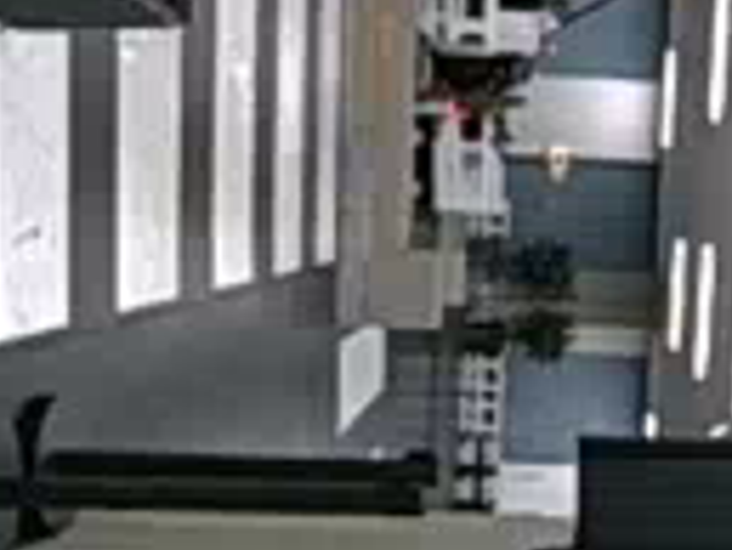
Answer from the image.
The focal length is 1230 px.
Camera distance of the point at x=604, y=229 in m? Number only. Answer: 10.63
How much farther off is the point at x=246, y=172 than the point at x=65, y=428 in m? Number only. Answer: 1.67
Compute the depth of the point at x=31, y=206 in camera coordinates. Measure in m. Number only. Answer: 2.81
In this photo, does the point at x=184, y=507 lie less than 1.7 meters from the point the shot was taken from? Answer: No
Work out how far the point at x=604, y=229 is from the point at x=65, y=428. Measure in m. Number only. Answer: 8.20
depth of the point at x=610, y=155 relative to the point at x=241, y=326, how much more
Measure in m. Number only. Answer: 5.99
